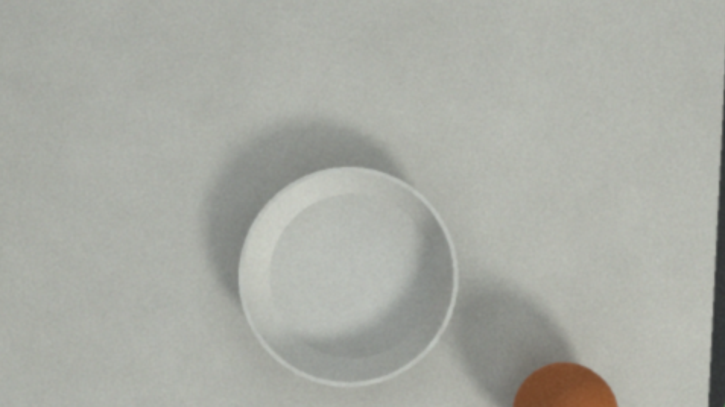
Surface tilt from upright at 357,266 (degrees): 90
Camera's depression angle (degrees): 85
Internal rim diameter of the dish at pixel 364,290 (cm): 8.6
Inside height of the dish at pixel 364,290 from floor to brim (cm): 1.6
